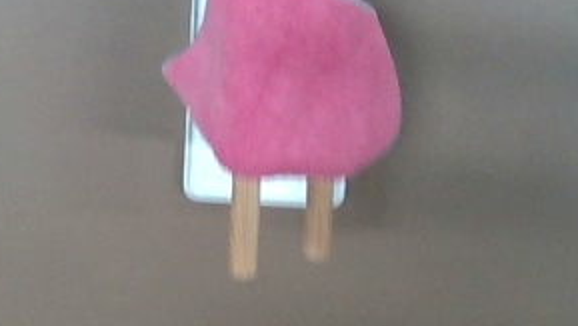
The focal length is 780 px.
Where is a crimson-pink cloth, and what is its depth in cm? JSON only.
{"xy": [285, 79], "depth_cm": 37.4}
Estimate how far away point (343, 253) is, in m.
0.520
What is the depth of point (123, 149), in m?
0.518
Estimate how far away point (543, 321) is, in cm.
51.9
